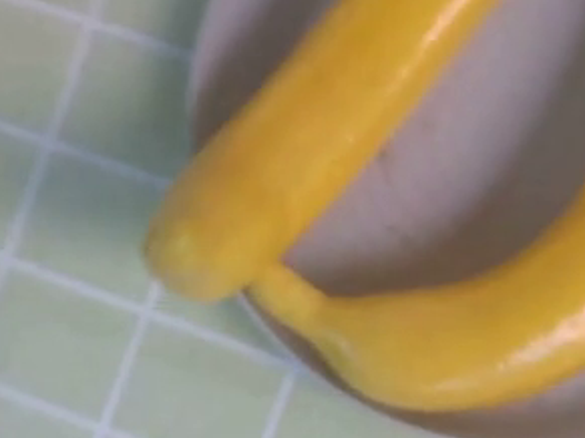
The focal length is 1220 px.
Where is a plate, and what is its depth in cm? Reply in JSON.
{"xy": [505, 141], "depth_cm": 36.6}
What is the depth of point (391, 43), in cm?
32.7
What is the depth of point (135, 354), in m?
0.383
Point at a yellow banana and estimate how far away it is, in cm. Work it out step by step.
Location: (274, 171)
Edge pixels: (330, 14), (422, 92)
Size in pixels = sqrt((422 - 330)^2 + (92 - 14)^2) = 121 px
Real size: about 3.3 cm
Depth = focal length * real size / size in pixels = 1220 * 3.3 / 121 = 33.3 cm
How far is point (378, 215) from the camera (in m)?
0.370
